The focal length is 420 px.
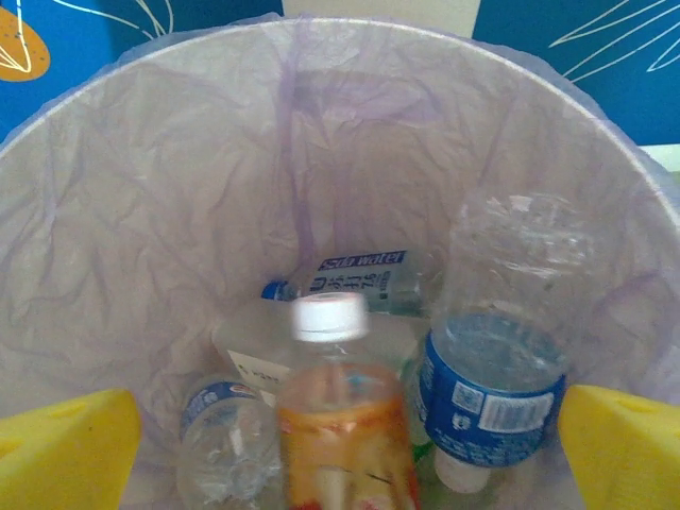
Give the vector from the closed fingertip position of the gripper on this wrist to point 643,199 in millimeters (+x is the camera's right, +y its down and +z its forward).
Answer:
(106, -54, 53)

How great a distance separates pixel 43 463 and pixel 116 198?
175 mm

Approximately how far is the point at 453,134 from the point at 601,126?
0.246ft

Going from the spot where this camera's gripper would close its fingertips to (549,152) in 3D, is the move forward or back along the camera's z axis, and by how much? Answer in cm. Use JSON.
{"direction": "forward", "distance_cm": 8.7}

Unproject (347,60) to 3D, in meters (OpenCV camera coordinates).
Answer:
(0.004, -0.097, 0.208)

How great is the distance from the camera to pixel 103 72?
0.605 ft

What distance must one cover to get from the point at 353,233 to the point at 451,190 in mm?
100

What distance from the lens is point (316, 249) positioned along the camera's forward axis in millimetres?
349

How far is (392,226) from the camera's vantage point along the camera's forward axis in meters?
0.306

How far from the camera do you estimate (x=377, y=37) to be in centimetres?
19.7

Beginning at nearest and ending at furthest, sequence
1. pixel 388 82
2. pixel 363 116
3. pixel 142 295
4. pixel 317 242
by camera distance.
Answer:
1. pixel 388 82
2. pixel 363 116
3. pixel 142 295
4. pixel 317 242

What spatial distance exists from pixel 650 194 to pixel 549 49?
0.192m

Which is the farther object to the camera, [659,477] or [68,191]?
[68,191]

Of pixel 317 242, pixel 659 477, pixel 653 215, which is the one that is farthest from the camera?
pixel 317 242

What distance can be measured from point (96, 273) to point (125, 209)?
0.037 meters

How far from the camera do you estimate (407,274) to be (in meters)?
0.301

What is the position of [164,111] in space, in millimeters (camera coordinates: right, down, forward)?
(-89, -72, 209)

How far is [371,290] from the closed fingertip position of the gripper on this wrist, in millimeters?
205

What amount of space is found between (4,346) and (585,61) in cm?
38.0

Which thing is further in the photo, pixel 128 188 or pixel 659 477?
pixel 128 188

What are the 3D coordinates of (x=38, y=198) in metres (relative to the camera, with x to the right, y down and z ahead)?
(-0.130, -0.024, 0.178)

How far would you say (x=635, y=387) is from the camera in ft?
0.445

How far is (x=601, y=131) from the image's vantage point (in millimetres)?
158

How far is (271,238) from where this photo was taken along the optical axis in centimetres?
32.5

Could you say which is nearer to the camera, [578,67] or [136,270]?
[136,270]

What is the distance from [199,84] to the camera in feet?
0.682

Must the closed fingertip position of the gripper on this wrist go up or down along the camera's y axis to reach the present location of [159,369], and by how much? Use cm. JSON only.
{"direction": "down", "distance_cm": 4.4}
